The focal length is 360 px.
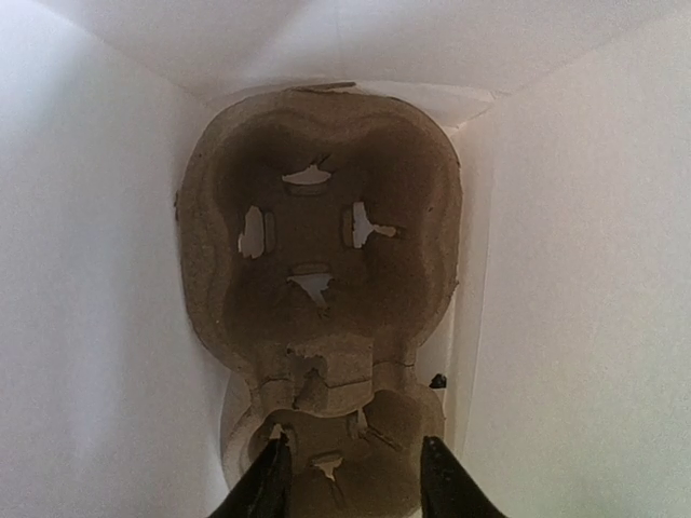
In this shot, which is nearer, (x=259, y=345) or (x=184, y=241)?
(x=184, y=241)

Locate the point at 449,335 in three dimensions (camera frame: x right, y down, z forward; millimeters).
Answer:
(51, 36, 183)

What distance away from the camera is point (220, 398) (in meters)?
0.126

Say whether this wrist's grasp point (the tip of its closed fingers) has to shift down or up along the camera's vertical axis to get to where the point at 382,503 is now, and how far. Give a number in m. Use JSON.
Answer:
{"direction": "down", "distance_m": 0.074}

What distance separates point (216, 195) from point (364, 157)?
0.061 meters

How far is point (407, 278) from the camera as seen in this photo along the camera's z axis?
0.147 m

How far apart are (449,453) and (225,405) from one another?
0.289 feet

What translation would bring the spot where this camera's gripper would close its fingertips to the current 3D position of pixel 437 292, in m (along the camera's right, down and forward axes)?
(0.032, -0.043, 0.047)

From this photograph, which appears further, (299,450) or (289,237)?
(299,450)

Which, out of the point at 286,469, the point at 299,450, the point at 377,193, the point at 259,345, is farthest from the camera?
the point at 299,450

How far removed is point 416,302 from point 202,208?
0.088m

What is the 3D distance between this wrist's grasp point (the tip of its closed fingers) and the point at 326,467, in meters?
0.112

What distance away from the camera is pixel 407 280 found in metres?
0.147

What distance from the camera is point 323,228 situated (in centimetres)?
16.0

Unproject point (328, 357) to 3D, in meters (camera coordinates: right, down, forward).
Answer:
(-0.009, 0.034, 0.134)

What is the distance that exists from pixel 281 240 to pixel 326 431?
4.17 inches

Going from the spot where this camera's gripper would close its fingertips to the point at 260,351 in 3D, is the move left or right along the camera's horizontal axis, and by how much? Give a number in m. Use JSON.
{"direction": "left", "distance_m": 0.035}

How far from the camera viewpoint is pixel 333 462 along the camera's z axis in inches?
7.40

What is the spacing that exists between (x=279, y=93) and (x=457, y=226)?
81 millimetres

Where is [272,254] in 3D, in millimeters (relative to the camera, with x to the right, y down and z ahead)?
(-34, -5, 152)

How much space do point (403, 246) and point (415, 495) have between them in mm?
131

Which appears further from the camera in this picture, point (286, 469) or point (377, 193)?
point (377, 193)

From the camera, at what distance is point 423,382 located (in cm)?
19.3

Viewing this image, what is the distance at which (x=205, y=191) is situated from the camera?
0.330 ft

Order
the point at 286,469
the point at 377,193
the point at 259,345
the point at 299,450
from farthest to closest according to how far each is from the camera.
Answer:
the point at 299,450 > the point at 377,193 > the point at 259,345 > the point at 286,469

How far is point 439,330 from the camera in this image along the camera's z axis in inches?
7.25

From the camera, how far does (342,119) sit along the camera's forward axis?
111mm
